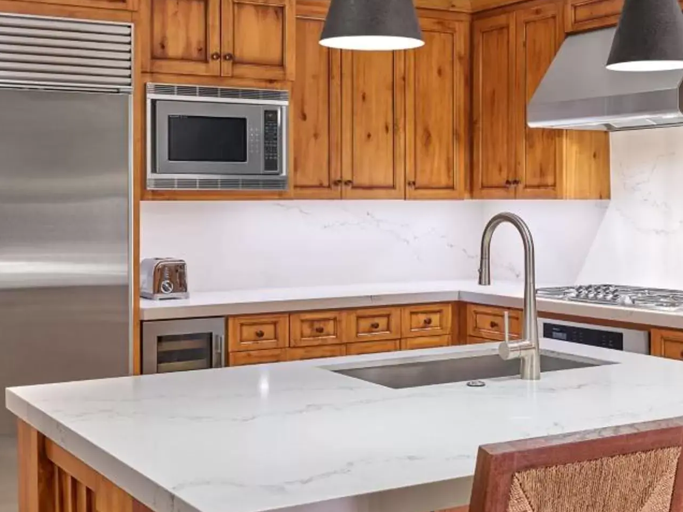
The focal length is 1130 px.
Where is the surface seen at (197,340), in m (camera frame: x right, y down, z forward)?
(-0.58, 0.35, 4.59)

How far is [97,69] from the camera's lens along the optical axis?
14.2ft

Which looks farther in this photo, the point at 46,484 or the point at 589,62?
the point at 589,62

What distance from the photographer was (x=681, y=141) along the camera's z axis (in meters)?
5.01

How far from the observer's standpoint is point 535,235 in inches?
226

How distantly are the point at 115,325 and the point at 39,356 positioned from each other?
1.00 feet

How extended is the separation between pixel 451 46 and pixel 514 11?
0.39 metres

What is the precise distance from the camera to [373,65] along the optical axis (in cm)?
529

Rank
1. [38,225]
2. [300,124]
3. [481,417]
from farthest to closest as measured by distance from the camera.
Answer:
[300,124]
[38,225]
[481,417]

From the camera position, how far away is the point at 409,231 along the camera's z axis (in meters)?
5.79

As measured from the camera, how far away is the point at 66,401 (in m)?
2.41

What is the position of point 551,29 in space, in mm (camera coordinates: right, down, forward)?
(938, -1007, 5045)

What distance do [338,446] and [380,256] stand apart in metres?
3.76

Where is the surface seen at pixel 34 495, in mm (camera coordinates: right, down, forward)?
(-653, 510, 2395)

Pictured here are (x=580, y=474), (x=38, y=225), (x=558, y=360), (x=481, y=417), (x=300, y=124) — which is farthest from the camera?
(x=300, y=124)

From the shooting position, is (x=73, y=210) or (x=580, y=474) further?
(x=73, y=210)

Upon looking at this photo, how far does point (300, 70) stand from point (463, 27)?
94cm

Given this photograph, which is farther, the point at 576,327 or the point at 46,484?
the point at 576,327

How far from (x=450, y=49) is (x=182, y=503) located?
4.22 meters

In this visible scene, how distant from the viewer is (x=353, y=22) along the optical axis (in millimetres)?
2094

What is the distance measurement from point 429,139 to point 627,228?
104 cm

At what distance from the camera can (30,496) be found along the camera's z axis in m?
2.43

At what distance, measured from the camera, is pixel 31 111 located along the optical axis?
13.7 ft
